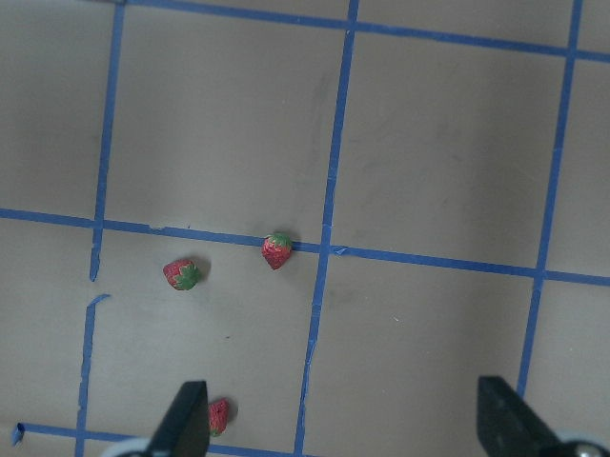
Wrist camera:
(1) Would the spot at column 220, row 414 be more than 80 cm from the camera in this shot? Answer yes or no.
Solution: No.
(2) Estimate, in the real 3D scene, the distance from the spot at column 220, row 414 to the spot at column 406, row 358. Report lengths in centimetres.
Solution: 21.1 cm.
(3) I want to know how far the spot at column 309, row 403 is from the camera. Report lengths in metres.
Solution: 0.495 m.
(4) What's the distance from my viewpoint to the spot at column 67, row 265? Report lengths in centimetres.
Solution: 47.7 cm.
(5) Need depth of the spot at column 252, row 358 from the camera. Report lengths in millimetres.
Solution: 489 mm.
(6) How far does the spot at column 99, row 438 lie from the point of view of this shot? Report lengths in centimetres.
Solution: 49.7 cm.
